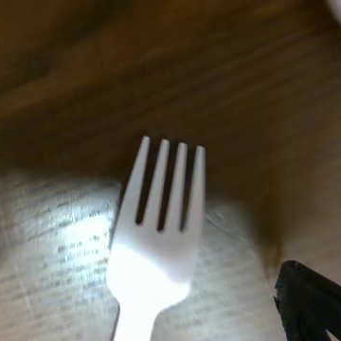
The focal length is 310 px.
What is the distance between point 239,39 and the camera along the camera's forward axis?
3.20 inches

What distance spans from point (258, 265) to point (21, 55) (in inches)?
3.84

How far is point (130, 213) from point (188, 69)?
4.5cm

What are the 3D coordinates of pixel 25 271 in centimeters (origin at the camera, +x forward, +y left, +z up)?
(9.8, 4.9, -3.4)

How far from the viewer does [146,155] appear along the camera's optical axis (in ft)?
0.291

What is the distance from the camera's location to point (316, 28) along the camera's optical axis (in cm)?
8.3

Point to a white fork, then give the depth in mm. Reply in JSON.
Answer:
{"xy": [153, 254], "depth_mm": 101}

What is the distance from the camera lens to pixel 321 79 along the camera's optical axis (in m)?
0.088

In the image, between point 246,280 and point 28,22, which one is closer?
point 28,22

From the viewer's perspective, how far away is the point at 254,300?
0.114m

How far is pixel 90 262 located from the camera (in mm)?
100

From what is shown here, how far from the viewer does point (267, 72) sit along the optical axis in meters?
0.085

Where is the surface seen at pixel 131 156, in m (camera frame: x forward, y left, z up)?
(0.089, 0.012, 0.004)

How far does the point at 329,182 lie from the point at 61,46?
87mm

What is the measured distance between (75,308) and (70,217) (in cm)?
3.7

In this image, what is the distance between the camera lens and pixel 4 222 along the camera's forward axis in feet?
0.299

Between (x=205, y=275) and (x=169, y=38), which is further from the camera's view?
(x=205, y=275)
